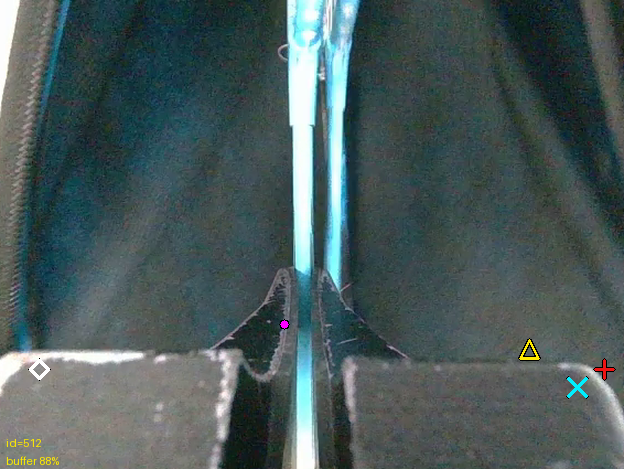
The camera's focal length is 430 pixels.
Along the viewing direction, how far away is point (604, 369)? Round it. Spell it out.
twenty-two centimetres
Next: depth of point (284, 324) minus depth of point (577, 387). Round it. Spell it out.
six centimetres
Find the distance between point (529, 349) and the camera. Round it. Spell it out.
twenty-two centimetres
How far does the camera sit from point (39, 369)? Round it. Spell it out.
three centimetres
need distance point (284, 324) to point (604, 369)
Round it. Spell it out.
twenty centimetres
